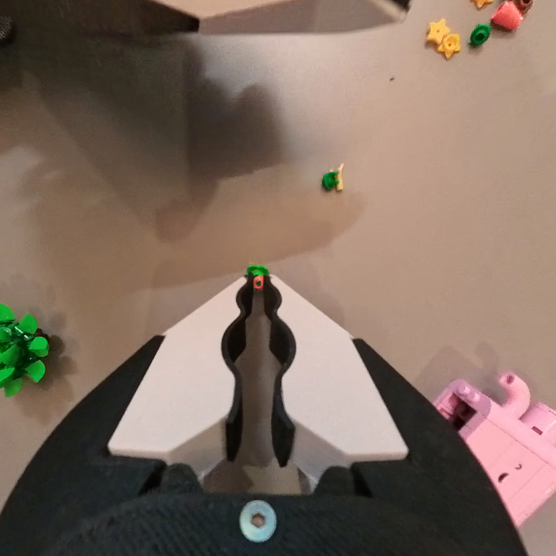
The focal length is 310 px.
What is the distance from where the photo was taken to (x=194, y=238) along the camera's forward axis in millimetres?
172

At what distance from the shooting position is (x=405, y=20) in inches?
6.51

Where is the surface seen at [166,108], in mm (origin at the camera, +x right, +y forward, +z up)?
(-59, 171, 88)

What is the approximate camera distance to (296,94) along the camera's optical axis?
16.8cm

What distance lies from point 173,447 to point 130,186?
153 millimetres

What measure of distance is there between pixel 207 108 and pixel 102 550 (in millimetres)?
181

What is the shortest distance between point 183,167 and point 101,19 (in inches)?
3.31

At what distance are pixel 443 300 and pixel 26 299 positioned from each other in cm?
23.6

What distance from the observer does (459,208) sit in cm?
16.7

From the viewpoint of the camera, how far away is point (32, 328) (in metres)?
0.155

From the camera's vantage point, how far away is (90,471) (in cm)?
5.5

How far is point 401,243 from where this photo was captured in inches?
6.63

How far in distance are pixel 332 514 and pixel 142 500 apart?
0.104ft

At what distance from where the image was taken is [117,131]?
0.172m

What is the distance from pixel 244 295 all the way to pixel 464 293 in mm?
120

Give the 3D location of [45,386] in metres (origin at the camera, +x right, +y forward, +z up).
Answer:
(-0.143, 0.177, -0.067)

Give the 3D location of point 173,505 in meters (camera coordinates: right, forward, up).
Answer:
(-0.017, 0.047, -0.038)

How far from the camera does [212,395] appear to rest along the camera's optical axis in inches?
2.87
